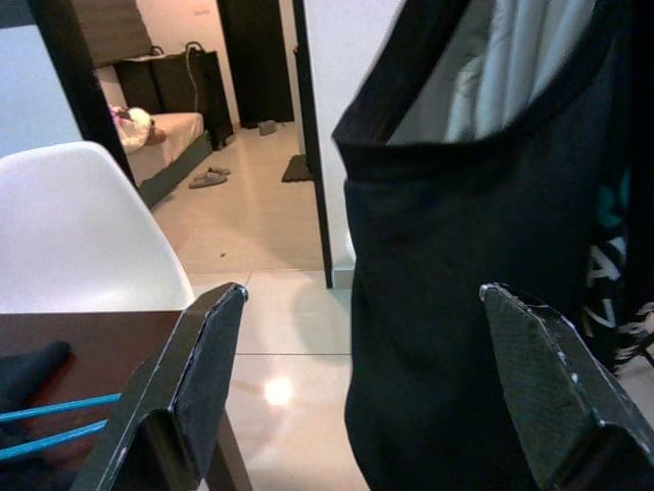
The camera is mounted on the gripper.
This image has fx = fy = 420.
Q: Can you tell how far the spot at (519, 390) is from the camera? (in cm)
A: 9.0 centimetres.
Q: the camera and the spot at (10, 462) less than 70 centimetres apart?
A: Yes.
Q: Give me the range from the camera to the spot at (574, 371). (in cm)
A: 7.4 centimetres.
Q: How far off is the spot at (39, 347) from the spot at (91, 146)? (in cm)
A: 52.2 centimetres.
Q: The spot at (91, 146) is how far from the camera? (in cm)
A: 83.3 centimetres.
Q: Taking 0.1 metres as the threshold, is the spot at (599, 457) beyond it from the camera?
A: No.
